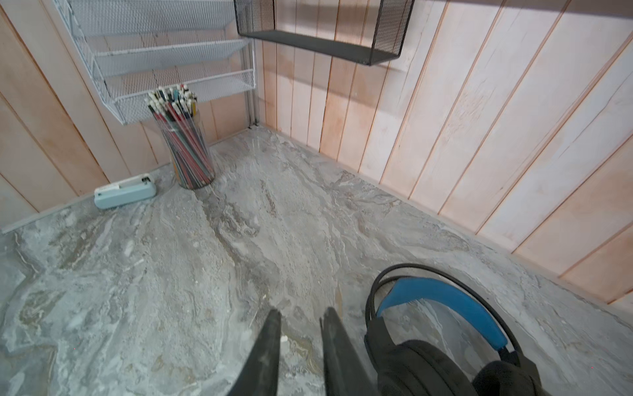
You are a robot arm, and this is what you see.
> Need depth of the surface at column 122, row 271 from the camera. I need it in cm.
approx. 35.8 centimeters
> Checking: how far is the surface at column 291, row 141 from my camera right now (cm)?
approx. 69.0 centimeters
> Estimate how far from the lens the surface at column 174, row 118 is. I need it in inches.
approx. 16.0 inches
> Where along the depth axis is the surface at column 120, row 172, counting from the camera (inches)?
approx. 22.8 inches
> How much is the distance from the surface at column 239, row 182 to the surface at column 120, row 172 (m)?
approx. 0.329 meters
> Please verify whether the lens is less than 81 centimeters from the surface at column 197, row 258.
yep
